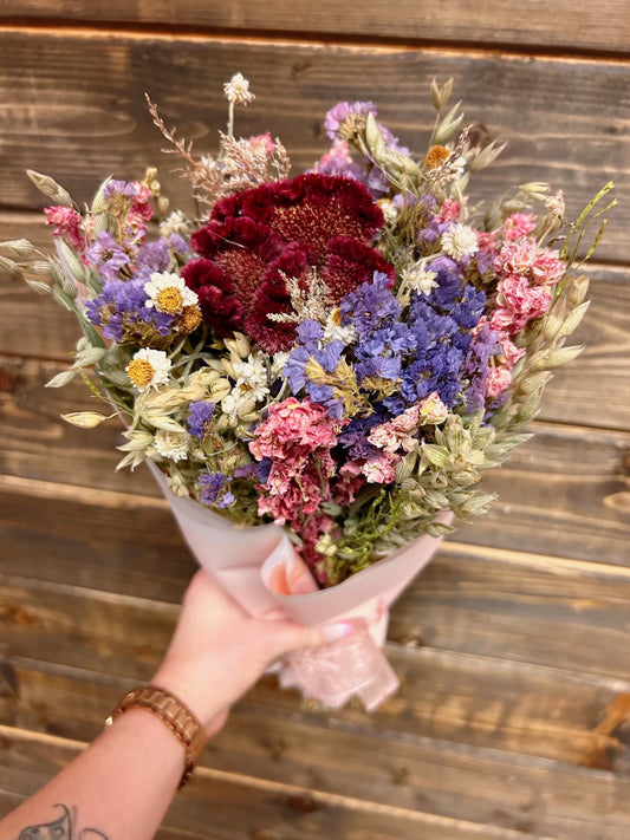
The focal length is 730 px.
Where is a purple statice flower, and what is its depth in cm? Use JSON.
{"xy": [125, 311], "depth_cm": 53.6}
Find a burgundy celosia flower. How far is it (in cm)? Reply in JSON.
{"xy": [284, 252], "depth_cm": 53.8}
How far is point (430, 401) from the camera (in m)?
0.517
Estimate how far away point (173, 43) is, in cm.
77.0
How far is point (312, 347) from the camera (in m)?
0.517
